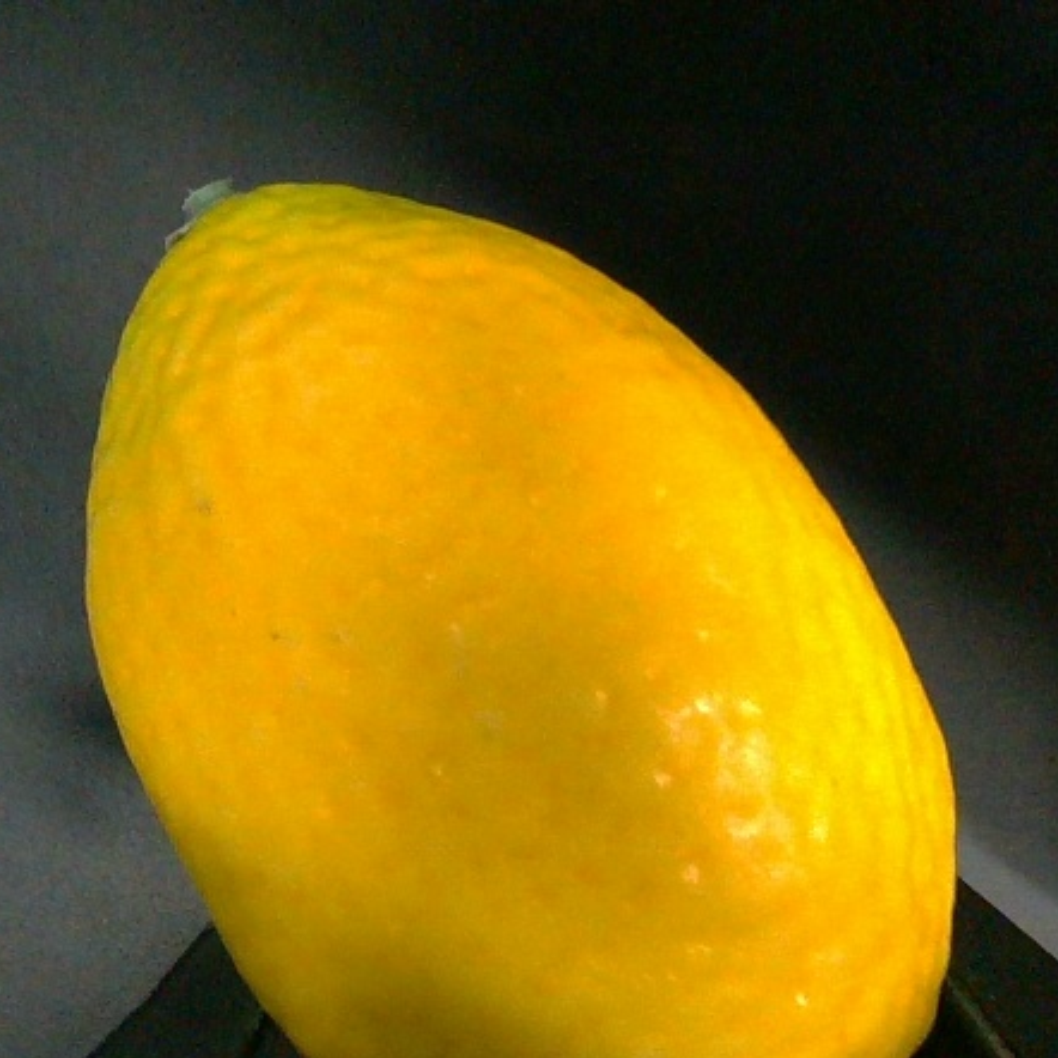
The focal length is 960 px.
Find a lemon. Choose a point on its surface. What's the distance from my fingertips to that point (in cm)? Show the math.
Where the fingertips would meet: pixel (578, 800), depth ≈ 10.0 cm
Lemon: pixel (527, 695), depth ≈ 5.6 cm
Ahead = object depth - fingertip depth = 5.6 - 10.0 = -4.4 cm
Right of the fingertips ≈ -0.6 cm
Down from the fingertips ≈ -1.6 cm
Distance = √(ahead² + right² + down²) = √((-4.4)² + (-0.6)² + (-1.6)²) = 4.7 cm
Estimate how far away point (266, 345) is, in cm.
6.3
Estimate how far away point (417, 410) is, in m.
0.059
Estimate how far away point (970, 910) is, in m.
0.075
